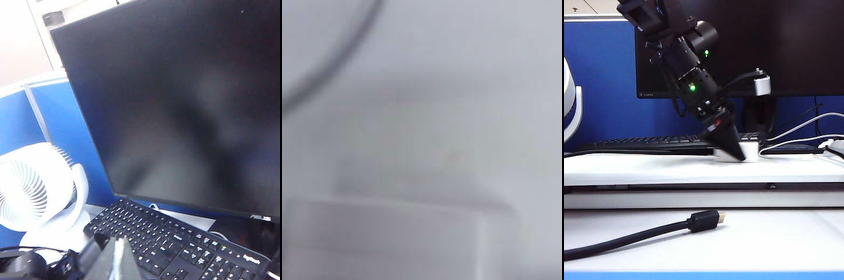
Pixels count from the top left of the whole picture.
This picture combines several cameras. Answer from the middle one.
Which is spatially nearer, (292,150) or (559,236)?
(559,236)

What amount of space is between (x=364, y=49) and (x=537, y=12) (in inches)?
1.74

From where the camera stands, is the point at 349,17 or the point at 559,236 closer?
the point at 559,236

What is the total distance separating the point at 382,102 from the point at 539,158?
41 mm

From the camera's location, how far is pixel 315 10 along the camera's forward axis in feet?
0.43

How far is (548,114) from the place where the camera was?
108mm

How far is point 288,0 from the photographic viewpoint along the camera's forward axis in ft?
0.44

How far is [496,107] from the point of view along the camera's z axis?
112 mm

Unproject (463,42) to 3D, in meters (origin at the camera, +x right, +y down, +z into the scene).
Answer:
(0.010, -0.024, 0.116)

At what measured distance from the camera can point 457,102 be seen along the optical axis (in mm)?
115

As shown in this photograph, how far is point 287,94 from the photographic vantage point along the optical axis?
13.0 cm

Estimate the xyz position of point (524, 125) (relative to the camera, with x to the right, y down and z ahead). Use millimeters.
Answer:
(23, -3, 110)

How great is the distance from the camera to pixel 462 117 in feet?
0.38

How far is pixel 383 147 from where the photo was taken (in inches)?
4.72

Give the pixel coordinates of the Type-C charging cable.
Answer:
[319, 67]

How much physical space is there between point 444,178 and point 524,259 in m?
0.03

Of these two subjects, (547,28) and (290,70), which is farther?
(290,70)
